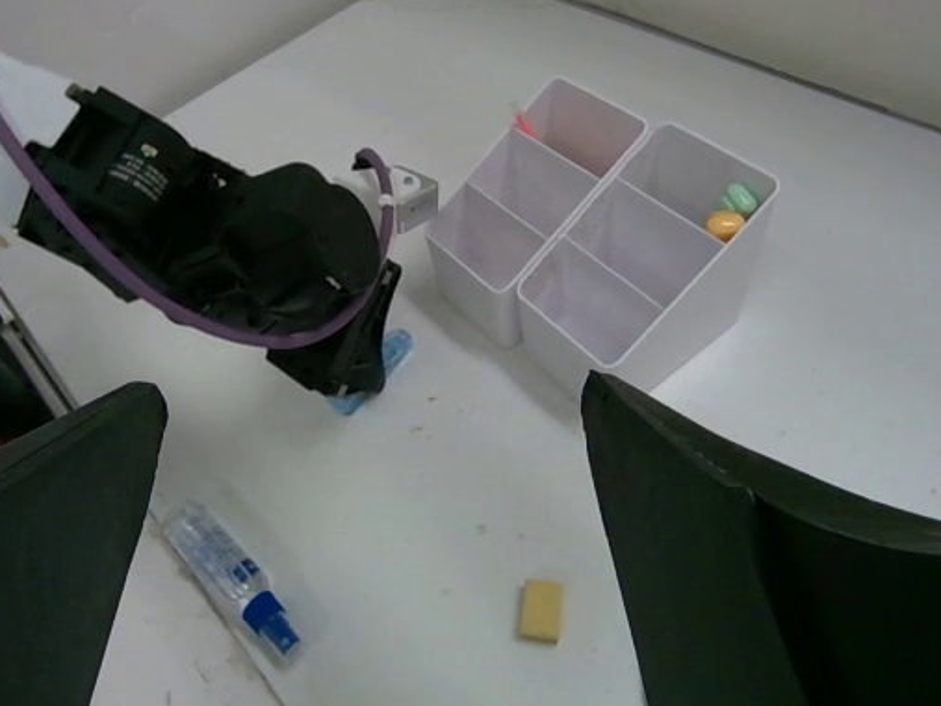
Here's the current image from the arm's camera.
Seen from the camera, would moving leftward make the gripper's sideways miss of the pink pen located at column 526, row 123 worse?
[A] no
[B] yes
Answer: B
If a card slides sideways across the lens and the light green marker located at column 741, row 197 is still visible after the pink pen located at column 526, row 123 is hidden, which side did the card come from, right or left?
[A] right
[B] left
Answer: B
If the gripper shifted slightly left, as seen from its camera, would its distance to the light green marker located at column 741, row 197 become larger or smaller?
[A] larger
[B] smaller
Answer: A
